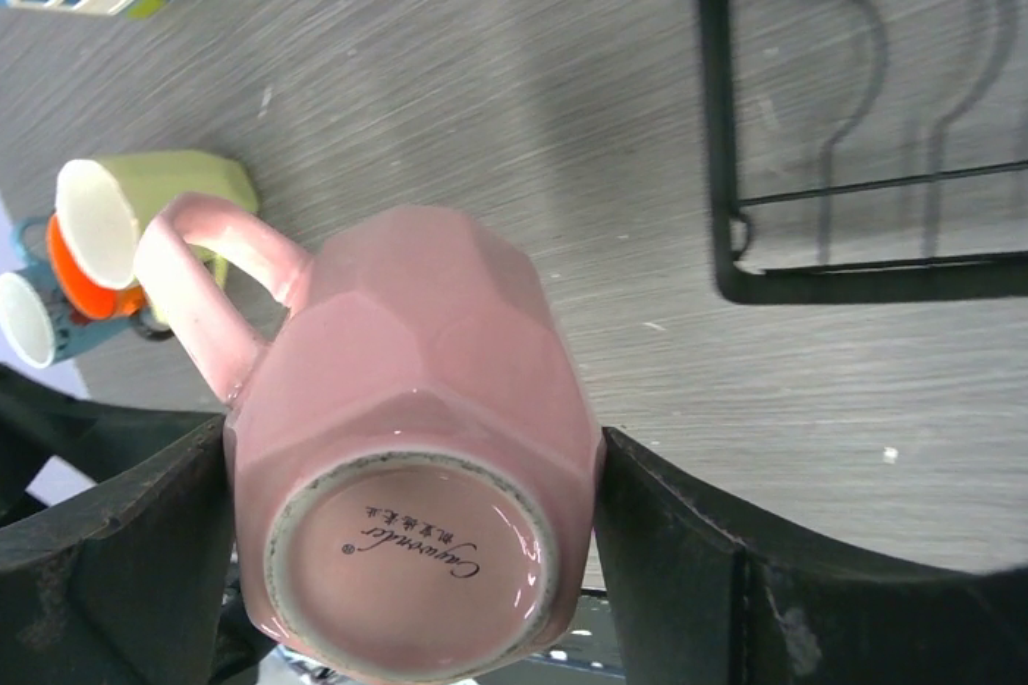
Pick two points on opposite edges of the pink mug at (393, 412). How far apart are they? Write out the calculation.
True size ≈ 6.7 cm
Endpoints: (228, 468), (568, 355)
Apparent size = √((568 − 228)² + (468 − 355)²) = 358 px
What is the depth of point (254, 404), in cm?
11.5
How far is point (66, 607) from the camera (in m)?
0.07
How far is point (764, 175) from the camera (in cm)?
28.6
